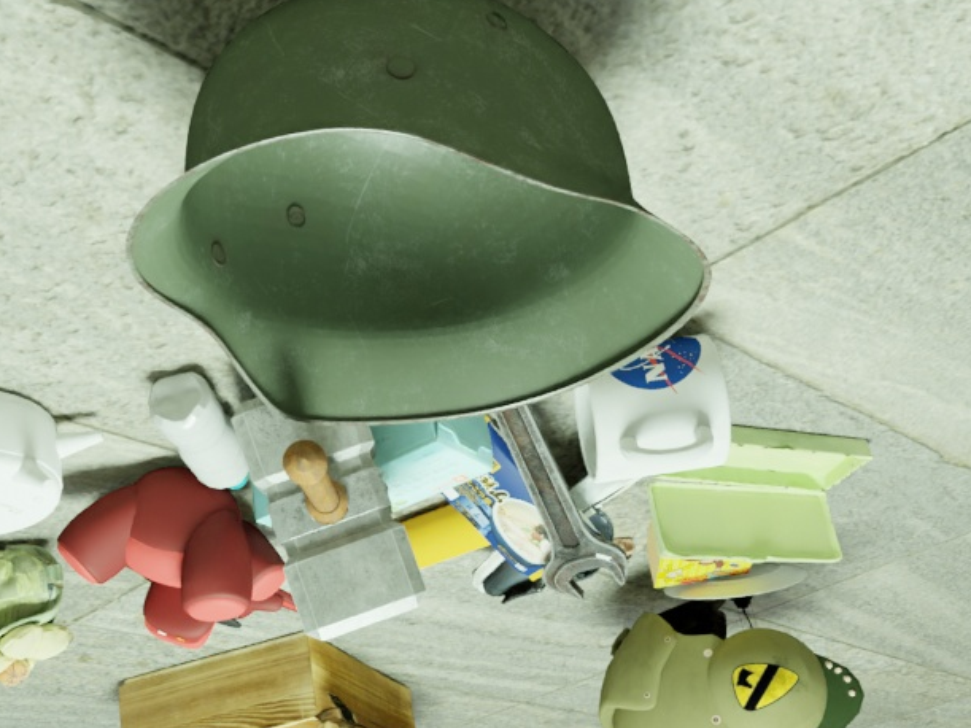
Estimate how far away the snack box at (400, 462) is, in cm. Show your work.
Endpoints: (250, 486), (495, 459)
Physical span ≈ 18.2 cm
Apparent span = √((495 - 250)² + (486 - 459)²) = 246 px
Focal length ≈ 1460 px
Depth = focal length × physical span / apparent span = 1460 × 18.2 / 246 = 108.0 cm
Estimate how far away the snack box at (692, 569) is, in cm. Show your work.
Endpoints: (648, 531), (750, 570)
Physical span ≈ 9.9 cm
Apparent span = √((750 - 648)² + (570 - 531)²) = 109 px
Depth = focal length × physical span / apparent span = 1460 × 9.9 / 109 = 132.6 cm
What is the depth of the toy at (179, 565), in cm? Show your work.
Endpoints: (122, 486), (234, 625)
Physical span ≈ 13.9 cm
Apparent span = √((234 - 122)² + (625 - 486)²) = 179 px
Depth = focal length × physical span / apparent span = 1460 × 13.9 / 179 = 113.4 cm
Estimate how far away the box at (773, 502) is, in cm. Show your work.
Endpoints: (659, 544), (868, 446)
Physical span ≈ 18.9 cm
Apparent span = √((868 - 659)² + (544 - 446)²) = 231 px
Depth = focal length × physical span / apparent span = 1460 × 18.9 / 231 = 119.5 cm
